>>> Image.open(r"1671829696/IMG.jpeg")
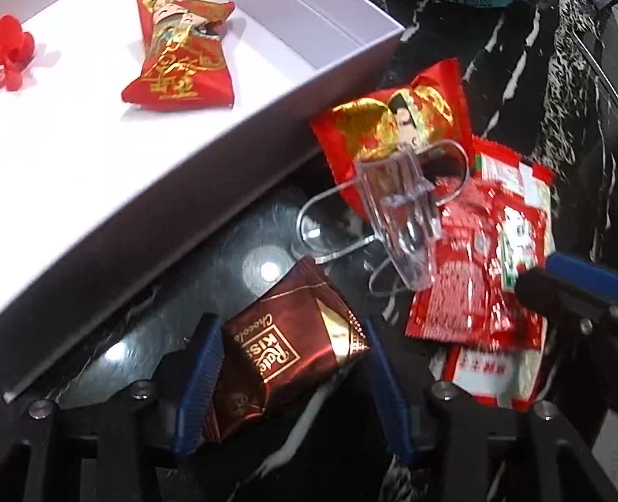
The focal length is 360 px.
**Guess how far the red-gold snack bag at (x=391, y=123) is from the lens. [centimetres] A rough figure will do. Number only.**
13

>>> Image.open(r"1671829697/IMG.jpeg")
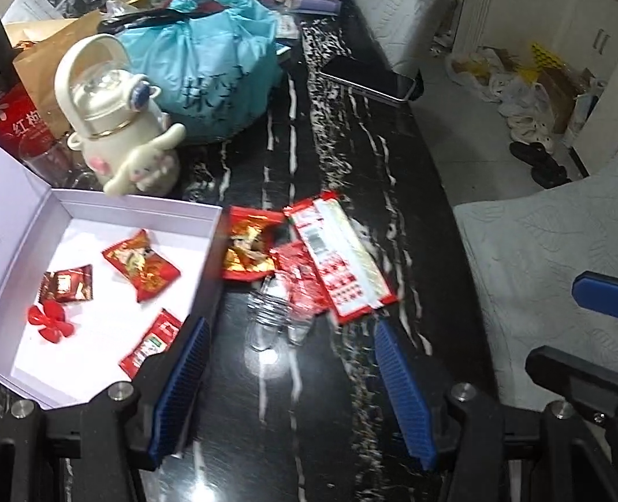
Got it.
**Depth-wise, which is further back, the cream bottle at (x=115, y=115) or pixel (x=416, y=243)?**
pixel (x=416, y=243)

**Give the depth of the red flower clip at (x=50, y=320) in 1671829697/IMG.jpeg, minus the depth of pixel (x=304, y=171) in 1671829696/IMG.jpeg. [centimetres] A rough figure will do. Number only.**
13

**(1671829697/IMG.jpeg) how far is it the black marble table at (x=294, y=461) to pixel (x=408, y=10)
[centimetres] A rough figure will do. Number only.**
67

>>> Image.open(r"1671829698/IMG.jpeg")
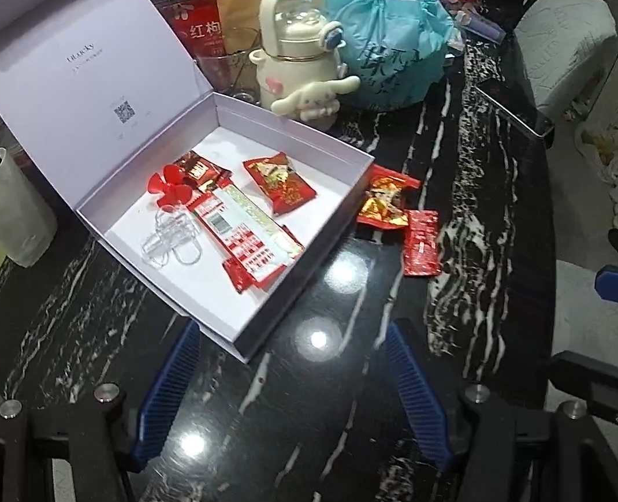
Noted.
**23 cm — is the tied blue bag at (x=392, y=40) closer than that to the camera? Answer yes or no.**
No

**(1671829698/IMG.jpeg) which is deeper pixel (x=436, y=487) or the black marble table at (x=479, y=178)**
black marble table at (x=479, y=178)

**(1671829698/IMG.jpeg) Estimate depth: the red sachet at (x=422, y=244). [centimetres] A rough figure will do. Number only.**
35

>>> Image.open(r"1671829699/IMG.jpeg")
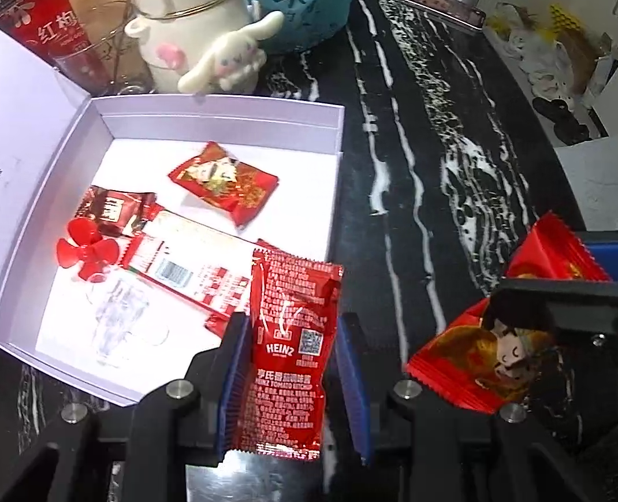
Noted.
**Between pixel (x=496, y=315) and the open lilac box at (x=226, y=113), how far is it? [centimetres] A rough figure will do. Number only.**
24

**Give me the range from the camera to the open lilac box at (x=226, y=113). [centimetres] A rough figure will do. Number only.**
26

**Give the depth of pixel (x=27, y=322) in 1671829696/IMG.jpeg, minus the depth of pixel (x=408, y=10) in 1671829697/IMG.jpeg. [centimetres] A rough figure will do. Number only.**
-42

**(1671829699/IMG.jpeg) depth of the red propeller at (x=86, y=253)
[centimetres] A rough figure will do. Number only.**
23

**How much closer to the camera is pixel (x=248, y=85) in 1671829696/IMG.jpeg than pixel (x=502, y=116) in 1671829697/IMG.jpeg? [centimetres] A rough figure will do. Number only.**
143

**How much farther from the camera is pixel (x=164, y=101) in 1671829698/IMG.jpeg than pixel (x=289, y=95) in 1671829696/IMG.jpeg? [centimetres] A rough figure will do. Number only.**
26

